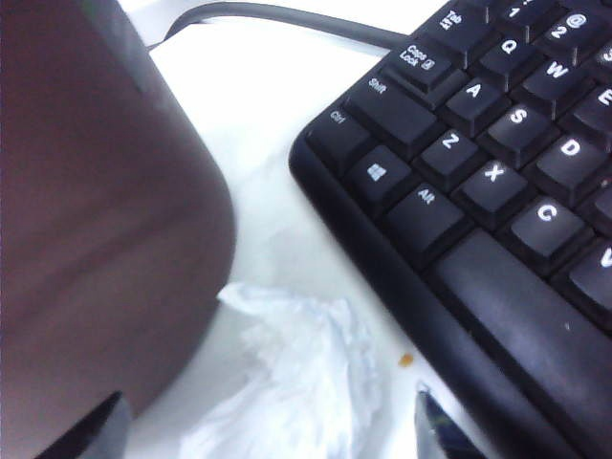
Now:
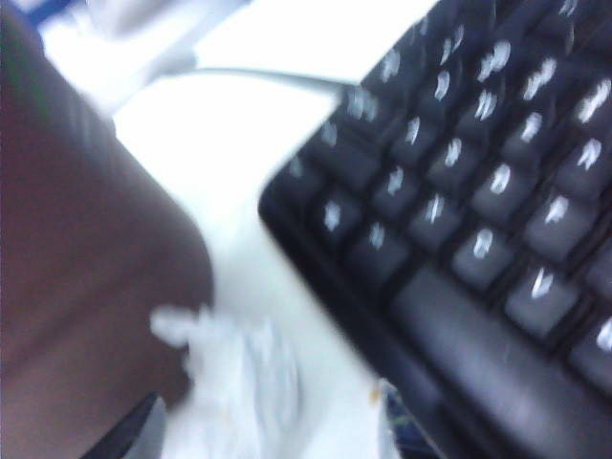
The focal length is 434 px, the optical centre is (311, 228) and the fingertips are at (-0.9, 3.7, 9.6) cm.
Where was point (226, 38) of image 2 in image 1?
out of view
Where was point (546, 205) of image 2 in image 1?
out of view
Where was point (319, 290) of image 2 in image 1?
[353, 251]
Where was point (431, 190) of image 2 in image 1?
[492, 149]
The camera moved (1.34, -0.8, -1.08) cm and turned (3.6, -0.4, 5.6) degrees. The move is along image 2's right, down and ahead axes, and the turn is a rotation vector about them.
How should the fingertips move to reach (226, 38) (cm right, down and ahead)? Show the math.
Same point in image 1: out of view, so can't triangulate
Depth by eye ≈ 29.7 cm
Right of the camera = (x − centre x) × depth ÷ focal length = (226 − 311) × 29.7 ÷ 434 = -5.8 cm
Down from the camera = (y − centre y) × depth ÷ focal length = (38 − 228) × 29.7 ÷ 434 = -13.0 cm
Offset = (right, down, depth) − fingertips = (-5.8, -13.0, 29.7) − (-0.9, 3.7, 9.6) = (-4.9, -16.7, 20.1) cm
Between the fingers? no
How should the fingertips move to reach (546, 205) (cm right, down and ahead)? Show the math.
Same point in image 1: out of view, so can't triangulate
Depth by eye ≈ 12.5 cm
Right of the camera = (x − centre x) × depth ÷ focal length = (546 − 311) × 12.5 ÷ 434 = 6.8 cm
Down from the camera = (y − centre y) × depth ÷ focal length = (205 − 228) × 12.5 ÷ 434 = -0.7 cm
Offset = (right, down, depth) − fingertips = (6.8, -0.7, 12.5) − (-0.9, 3.7, 9.6) = (7.7, -4.4, 2.9) cm
Between the fingers? no
